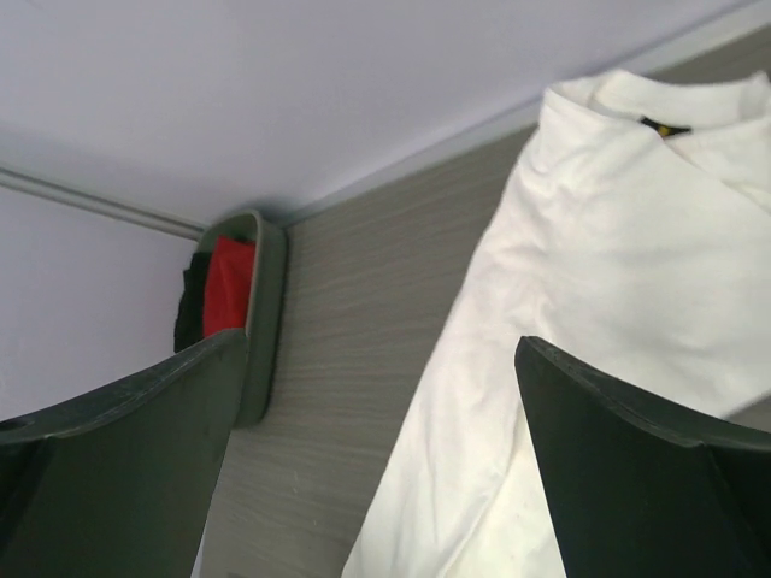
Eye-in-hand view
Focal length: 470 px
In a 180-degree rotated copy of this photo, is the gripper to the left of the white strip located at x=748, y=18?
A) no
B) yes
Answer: A)
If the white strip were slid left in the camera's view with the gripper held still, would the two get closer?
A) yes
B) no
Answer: A)
